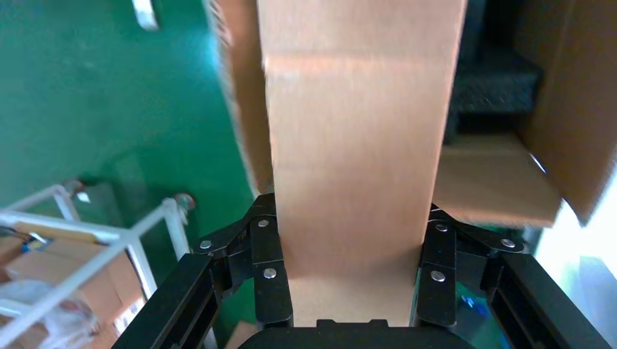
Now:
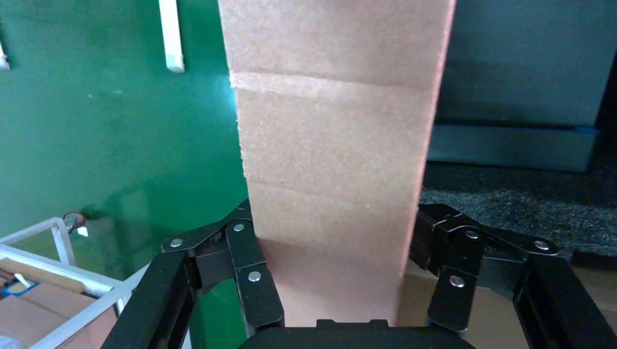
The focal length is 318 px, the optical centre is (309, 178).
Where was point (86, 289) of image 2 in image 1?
[97, 239]
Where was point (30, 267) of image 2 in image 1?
[42, 226]
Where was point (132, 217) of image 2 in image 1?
[128, 179]
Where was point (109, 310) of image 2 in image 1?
[122, 254]
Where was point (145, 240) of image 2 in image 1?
[143, 200]
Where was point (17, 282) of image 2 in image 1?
[34, 240]
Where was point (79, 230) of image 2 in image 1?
[80, 196]
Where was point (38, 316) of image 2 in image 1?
[59, 263]
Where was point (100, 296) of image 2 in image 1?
[111, 243]
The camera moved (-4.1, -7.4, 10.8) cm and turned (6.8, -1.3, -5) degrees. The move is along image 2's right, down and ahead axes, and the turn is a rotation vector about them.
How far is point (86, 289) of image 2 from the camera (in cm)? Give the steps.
In image 1: (97, 239)
Lens distortion: small
Without the rotation = (97, 239) rotated by (-6.8, 1.3, 5) degrees = (96, 259)
Parallax in y = 259 - 289 = -30 px
Pixels from centre = 259 - 178 = 81 px
Depth = (focal length * move down - pixels from centre * move ahead) / parallax = (318 * (-7.4) - 81 * 10.8) / (-30) = (-2353.2 - 874.8) / (-30) = -3228 / (-30) = 107.6 cm
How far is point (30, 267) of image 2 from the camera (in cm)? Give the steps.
In image 1: (42, 226)
Lens distortion: small
Without the rotation = (42, 226) rotated by (-6.8, 1.3, 5) degrees = (44, 241)
Parallax in y = 241 - 267 = -26 px
Pixels from centre = 241 - 178 = 63 px
Depth = (focal length * move down - pixels from centre * move ahead) / parallax = (318 * (-7.4) - 63 * 10.8) / (-26) = (-2353.2 - 680.4) / (-26) = -3033.6 / (-26) = 116.7 cm
